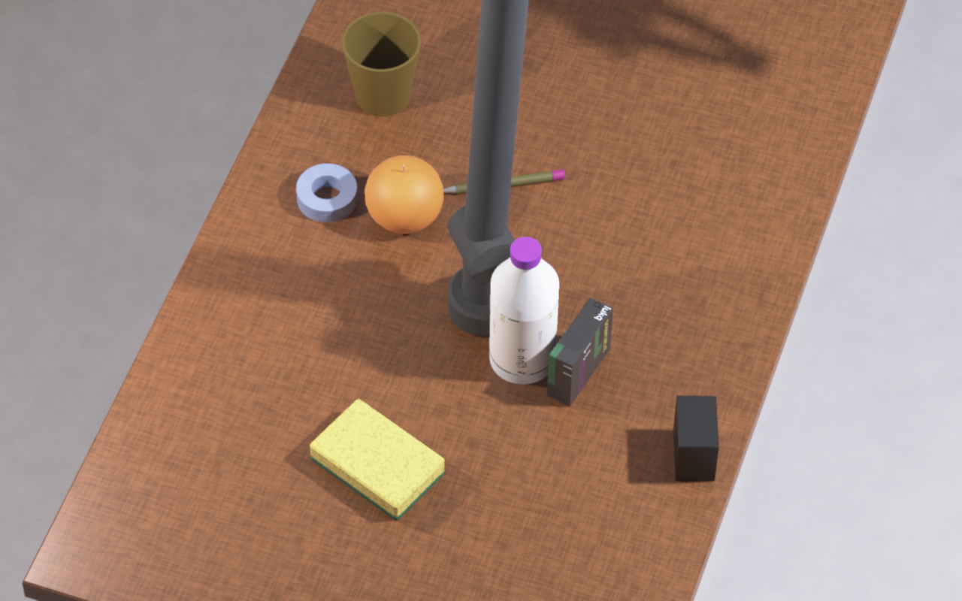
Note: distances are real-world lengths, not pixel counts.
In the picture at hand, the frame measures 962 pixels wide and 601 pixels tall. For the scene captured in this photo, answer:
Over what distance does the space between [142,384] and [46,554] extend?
0.216 meters

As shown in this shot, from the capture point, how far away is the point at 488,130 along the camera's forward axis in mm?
2957

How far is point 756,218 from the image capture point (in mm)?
3286

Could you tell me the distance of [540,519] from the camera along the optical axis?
306.5 centimetres

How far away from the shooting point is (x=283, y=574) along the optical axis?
3026 mm

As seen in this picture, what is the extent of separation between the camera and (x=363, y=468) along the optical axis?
306.7 centimetres

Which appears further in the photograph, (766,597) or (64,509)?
(766,597)

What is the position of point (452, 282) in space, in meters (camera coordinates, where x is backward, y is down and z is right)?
(-3.191, -0.019, -0.029)

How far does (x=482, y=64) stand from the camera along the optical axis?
289.3cm

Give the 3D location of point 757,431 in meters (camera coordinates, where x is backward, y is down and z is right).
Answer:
(-4.232, 0.177, 0.373)

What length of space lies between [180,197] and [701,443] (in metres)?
1.580

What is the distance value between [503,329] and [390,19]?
42.3 centimetres

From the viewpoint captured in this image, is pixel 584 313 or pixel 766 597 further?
pixel 766 597

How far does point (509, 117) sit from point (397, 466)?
1.218ft

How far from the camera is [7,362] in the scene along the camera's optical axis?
4290 mm

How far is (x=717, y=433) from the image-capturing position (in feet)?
10.013

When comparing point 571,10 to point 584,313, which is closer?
point 584,313
